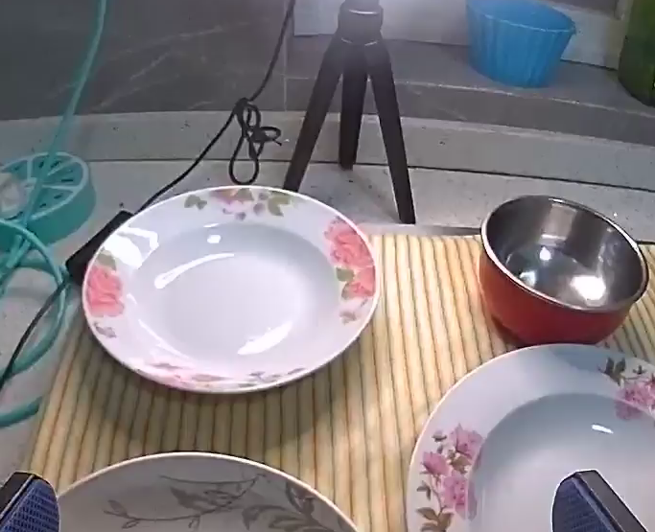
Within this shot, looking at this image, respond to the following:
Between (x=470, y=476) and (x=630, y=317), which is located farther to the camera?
(x=630, y=317)

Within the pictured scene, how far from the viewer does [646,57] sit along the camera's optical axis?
1.681 ft

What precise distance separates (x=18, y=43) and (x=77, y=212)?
0.602 ft

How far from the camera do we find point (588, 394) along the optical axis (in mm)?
298

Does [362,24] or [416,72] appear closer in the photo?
[362,24]

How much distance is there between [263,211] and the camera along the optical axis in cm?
39.5

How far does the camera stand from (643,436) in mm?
286

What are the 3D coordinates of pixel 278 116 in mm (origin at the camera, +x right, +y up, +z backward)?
(-44, 138, -532)

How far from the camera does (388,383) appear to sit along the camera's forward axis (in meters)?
0.322

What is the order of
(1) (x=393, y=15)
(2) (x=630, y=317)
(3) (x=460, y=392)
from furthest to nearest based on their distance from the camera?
(1) (x=393, y=15) > (2) (x=630, y=317) > (3) (x=460, y=392)

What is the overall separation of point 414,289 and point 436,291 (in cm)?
1.5

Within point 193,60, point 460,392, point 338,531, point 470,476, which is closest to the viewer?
point 338,531

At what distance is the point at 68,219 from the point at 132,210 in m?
0.058

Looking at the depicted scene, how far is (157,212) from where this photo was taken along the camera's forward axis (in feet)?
1.254

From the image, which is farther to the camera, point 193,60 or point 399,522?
point 193,60

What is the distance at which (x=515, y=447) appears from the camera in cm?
28.5

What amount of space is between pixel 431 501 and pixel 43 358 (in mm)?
267

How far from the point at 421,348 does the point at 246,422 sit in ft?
0.366

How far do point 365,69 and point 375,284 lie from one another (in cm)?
17.6

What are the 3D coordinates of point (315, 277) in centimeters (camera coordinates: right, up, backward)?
(-0.8, -0.7, -37.1)

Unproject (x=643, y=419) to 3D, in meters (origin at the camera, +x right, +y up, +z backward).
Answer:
(0.177, -0.083, -0.288)

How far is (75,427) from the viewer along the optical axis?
0.940 feet

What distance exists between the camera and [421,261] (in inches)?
15.95
